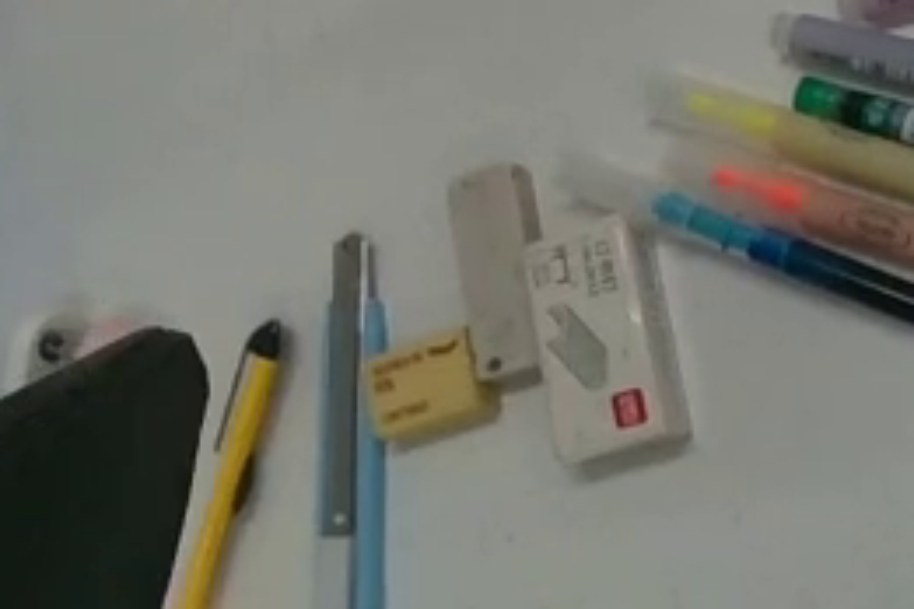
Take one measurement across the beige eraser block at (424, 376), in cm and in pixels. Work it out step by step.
Physical size ≈ 2.3 cm
Edge pixels: (414, 346), (443, 432)
Apparent size = √((443 - 414)² + (432 - 346)²) = 91 px
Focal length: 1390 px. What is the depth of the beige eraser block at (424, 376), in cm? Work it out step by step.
Distance from the camera = focal length · physical size / apparent size = 1390 · 2.3 / 91 = 35.1 cm
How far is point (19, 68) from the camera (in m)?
0.460
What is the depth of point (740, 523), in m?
0.325
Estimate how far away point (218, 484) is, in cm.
37.5
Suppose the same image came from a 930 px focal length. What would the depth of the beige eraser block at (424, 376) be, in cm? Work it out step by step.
Distance from the camera = focal length · physical size / apparent size = 930 · 2.3 / 91 = 23.5 cm
